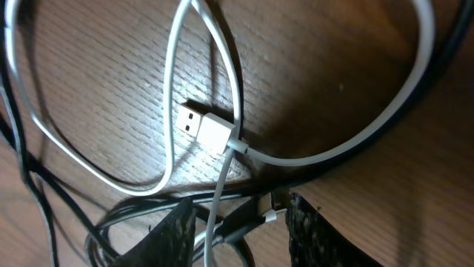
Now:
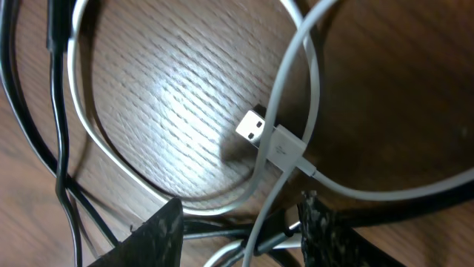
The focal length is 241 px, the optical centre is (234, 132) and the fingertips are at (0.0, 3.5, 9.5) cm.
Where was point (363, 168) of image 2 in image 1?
[286, 137]
